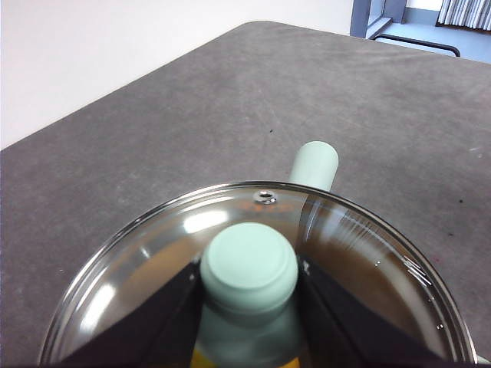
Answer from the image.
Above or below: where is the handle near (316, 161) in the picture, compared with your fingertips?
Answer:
above
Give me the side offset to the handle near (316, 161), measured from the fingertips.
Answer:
right by 4.3 centimeters
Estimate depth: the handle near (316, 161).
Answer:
23.5 centimeters
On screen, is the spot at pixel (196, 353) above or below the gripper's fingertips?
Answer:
below
